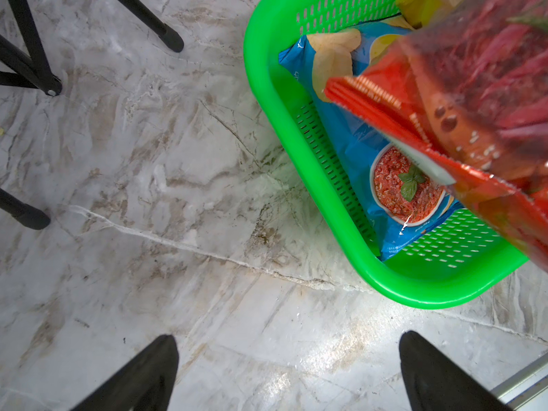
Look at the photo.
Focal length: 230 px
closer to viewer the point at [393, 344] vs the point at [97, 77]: point at [393, 344]
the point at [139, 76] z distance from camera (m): 0.281
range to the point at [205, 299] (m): 0.241
